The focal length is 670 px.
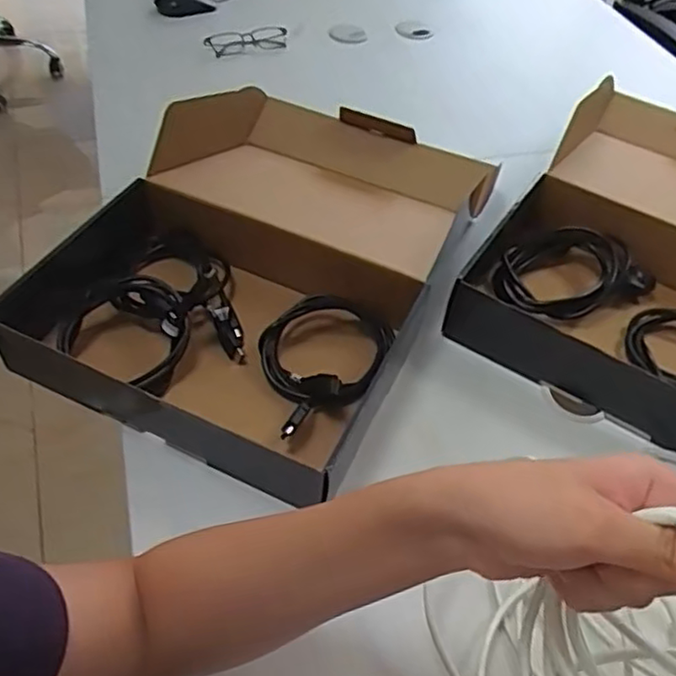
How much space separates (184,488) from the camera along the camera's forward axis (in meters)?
0.578

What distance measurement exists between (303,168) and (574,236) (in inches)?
13.91

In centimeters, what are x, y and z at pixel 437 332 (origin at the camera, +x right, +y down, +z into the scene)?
(10.3, -0.6, 69.6)

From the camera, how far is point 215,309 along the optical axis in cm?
69.3

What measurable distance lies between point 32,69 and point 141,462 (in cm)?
240.8

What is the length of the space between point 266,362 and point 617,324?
0.384 metres

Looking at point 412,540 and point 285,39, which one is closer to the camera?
point 412,540

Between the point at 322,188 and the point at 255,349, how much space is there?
30.4 centimetres

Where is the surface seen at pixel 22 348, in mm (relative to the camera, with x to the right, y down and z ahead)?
(-279, 10, 586)

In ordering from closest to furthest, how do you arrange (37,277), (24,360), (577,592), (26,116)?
(577,592) → (24,360) → (37,277) → (26,116)

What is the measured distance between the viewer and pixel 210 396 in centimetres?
63.7

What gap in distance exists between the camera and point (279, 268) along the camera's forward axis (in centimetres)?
72.0

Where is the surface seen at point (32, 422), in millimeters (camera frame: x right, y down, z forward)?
(-667, 184, 1451)

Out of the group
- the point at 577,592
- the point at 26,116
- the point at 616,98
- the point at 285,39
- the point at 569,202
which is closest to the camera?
the point at 577,592

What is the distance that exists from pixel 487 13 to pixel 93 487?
121.3 cm

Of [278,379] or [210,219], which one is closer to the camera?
[278,379]

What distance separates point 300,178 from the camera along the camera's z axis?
87.9 centimetres

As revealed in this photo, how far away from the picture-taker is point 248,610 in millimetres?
379

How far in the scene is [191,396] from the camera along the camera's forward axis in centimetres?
63.9

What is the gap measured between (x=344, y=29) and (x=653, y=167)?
1.842ft

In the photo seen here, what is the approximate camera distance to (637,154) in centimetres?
91.7

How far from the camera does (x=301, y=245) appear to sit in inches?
26.98
